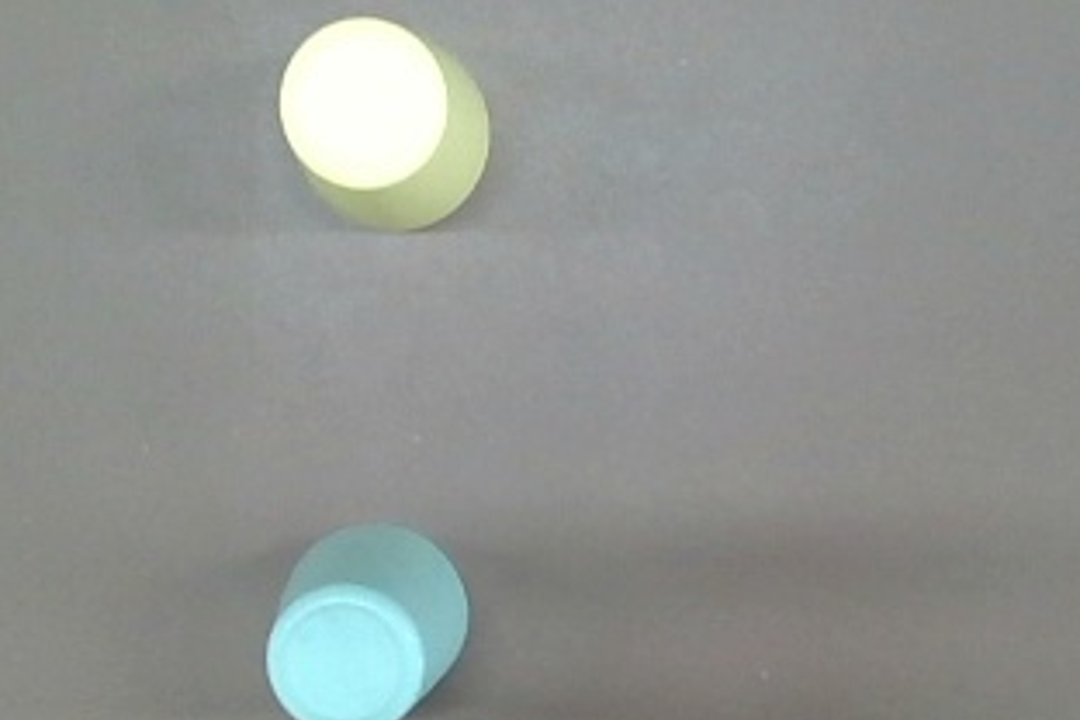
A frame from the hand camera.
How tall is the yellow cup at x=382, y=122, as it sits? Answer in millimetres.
84 mm
